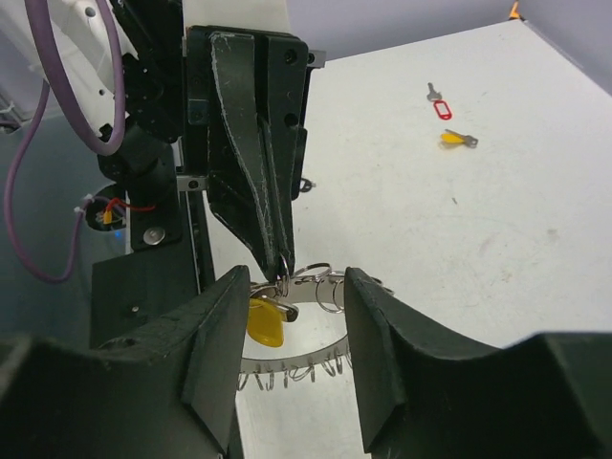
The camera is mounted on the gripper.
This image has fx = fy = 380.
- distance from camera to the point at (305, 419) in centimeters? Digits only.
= 38.4
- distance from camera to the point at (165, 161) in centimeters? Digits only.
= 56.2
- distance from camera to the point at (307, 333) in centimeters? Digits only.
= 43.5
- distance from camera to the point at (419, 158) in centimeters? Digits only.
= 57.8
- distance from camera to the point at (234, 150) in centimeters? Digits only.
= 18.6
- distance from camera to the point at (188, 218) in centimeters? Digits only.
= 53.8
